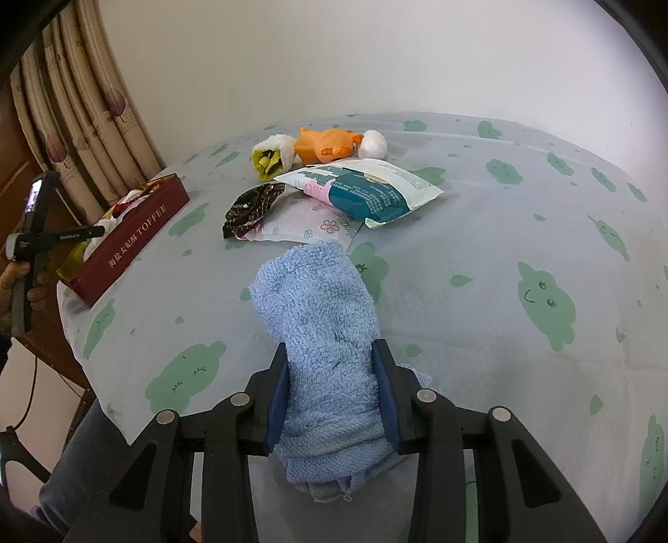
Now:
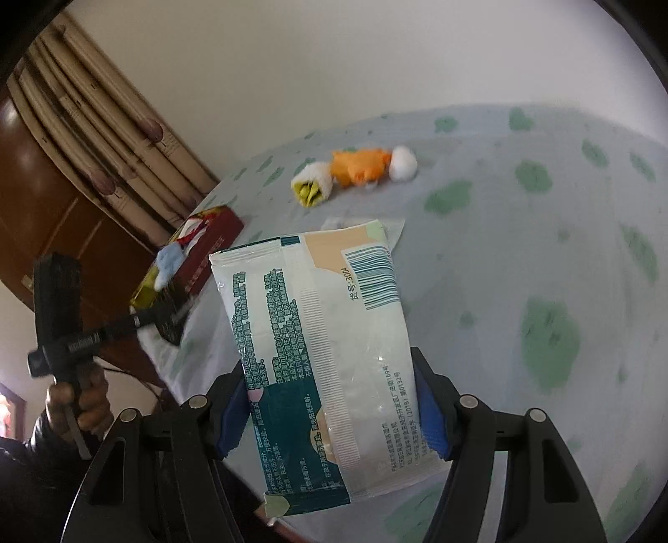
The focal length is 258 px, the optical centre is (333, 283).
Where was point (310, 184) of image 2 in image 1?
[271, 153]
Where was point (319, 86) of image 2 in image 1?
[292, 77]
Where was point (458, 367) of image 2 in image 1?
[457, 331]
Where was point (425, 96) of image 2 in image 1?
[396, 100]
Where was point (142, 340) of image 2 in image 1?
[63, 318]
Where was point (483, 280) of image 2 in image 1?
[467, 247]
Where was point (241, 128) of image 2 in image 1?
[203, 113]
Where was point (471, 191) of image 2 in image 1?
[443, 176]
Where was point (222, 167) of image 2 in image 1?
[172, 154]
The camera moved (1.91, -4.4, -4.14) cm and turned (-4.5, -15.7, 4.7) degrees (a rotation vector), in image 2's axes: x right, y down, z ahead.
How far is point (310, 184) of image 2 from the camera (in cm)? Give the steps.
Same point in image 1: (271, 153)
Lens distortion: too large to triangulate
Depth by eye: about 31.9 cm
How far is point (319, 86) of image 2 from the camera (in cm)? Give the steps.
Same point in image 1: (292, 77)
Lens distortion: too large to triangulate
Depth by eye: about 43.8 cm
